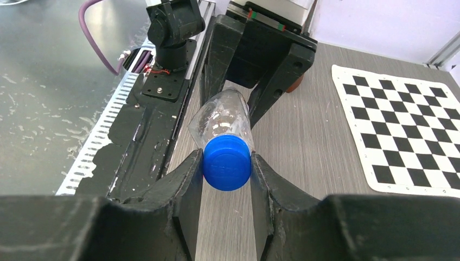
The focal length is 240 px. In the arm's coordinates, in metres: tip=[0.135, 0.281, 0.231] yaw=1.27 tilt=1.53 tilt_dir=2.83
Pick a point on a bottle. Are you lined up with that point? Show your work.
Bottle: at (219, 126)
Where the gripper would land if it went straight down: (226, 157)
Gap right in the picture ~ -0.005 m
Gap up in the picture ~ 0.026 m
Picture right, in the arm's axes = (cos(yaw), sin(yaw)) = (cos(1.27), sin(1.27)) = (0.296, 0.955)
Picture up, in the arm's axes = (-sin(yaw), cos(yaw)) = (-0.955, 0.296)
Move = gap right * picture right + gap up * picture up = -0.005 * (0.296, 0.955) + 0.026 * (-0.955, 0.296) = (-0.026, 0.003) m
Goal = tip + move = (0.135, 0.281) + (-0.026, 0.003) = (0.109, 0.284) m
Distance to move = sqrt((-0.026)**2 + 0.003**2) = 0.026 m
Lined up (within 0.02 m)? 0.026 >= 0.02, so no
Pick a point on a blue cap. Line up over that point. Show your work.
Blue cap: at (227, 155)
Where the gripper would land if it went straight down: (226, 157)
Gap right in the picture ~ -0.002 m
Gap up in the picture ~ -0.007 m
Picture right, in the arm's axes = (cos(yaw), sin(yaw)) = (cos(1.27), sin(1.27)) = (0.296, 0.955)
Picture up, in the arm's axes = (-sin(yaw), cos(yaw)) = (-0.955, 0.296)
Move = gap right * picture right + gap up * picture up = -0.002 * (0.296, 0.955) + (-0.007) * (-0.955, 0.296) = (0.006, -0.004) m
Goal = tip + move = (0.135, 0.281) + (0.006, -0.004) = (0.141, 0.277) m
Distance to move = sqrt(0.006**2 + (-0.004)**2) = 0.007 m
Already lined up (within 0.02 m)? 0.007 < 0.02, so yes
